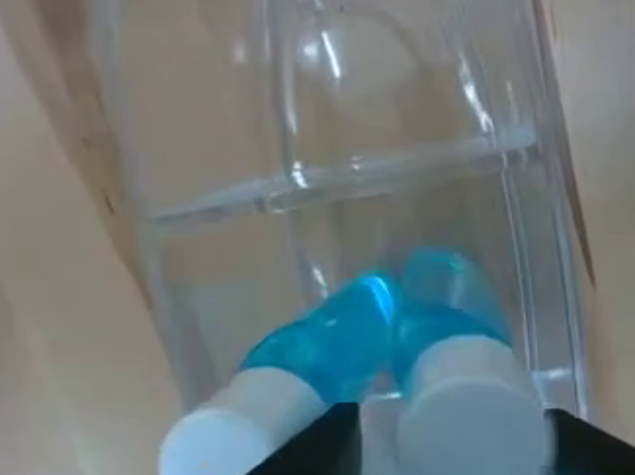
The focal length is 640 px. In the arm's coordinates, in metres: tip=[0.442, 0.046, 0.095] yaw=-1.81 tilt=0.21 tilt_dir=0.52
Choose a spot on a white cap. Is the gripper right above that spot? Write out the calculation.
White cap: at (219, 442)
Spot straight below the gripper: (450, 433)
Error right in the picture ~ -0.032 m
Error up in the picture ~ 0.006 m
Picture right, in the arm's axes = (cos(yaw), sin(yaw)) = (cos(-1.81), sin(-1.81)) = (-0.237, -0.972)
Picture up, in the arm's axes = (-sin(yaw), cos(yaw)) = (0.972, -0.237)
Move = error right * picture right + error up * picture up = -0.032 * (-0.237, -0.972) + 0.006 * (0.972, -0.237) = (0.013, 0.030) m
New position = tip + move = (0.442, 0.046) + (0.013, 0.030) = (0.455, 0.076) m
Distance to move = sqrt(0.013**2 + 0.030**2) = 0.033 m
Lined up (within 0.02 m)? 0.033 >= 0.02, so no
